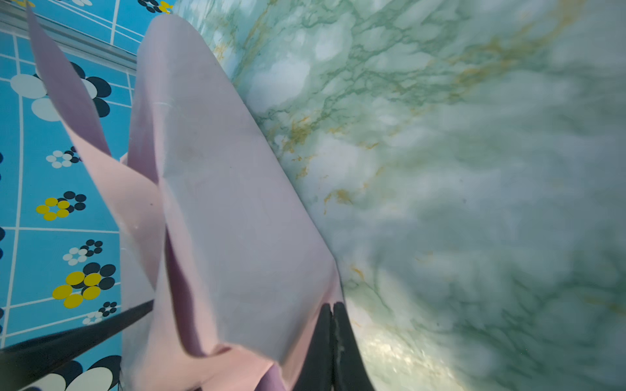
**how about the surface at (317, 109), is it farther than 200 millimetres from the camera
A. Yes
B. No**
B

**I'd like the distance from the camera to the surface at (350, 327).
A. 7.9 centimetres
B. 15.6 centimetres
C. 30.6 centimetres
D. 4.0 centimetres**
A

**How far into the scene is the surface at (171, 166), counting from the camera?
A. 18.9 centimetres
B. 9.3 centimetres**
B

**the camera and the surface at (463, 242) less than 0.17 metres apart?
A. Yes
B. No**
A

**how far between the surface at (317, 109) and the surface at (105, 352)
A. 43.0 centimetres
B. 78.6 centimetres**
B

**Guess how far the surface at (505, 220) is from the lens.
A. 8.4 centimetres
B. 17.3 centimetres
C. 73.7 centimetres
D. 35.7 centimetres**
A

